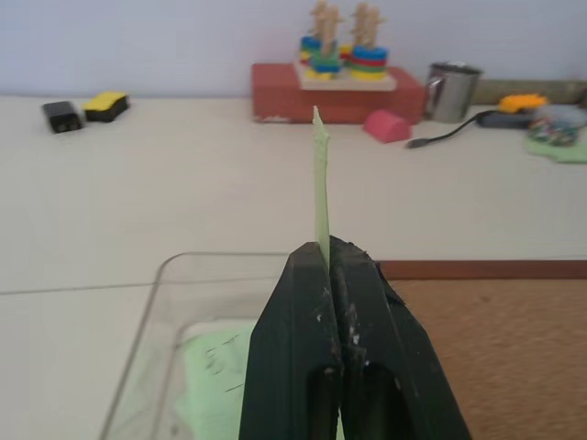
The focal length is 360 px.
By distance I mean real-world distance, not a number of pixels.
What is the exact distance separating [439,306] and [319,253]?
19.1cm

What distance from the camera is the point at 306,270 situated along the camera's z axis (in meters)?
0.075

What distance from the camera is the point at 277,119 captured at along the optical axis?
0.531 meters

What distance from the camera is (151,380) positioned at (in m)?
0.187

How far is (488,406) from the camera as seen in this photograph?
189mm

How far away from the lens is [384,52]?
484mm

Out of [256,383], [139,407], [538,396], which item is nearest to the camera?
[256,383]

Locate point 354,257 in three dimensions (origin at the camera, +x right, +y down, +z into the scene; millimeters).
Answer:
(13, 8, 81)

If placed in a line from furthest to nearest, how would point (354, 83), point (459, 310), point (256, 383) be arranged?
point (354, 83), point (459, 310), point (256, 383)

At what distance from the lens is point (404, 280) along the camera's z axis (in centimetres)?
26.5

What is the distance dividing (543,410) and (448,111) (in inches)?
18.68

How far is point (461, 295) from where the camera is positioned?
25.3 cm

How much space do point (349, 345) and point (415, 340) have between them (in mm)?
12

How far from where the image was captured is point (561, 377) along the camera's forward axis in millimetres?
203

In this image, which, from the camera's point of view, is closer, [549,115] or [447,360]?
[447,360]

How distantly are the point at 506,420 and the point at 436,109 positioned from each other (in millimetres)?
488

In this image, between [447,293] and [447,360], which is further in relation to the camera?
[447,293]

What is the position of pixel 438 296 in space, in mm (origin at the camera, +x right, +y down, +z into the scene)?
(101, 53, 252)

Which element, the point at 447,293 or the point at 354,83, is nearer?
the point at 447,293

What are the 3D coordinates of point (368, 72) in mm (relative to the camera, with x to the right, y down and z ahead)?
(100, -203, 489)

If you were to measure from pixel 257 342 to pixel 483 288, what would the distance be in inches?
9.55

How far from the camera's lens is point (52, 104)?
1.636 feet
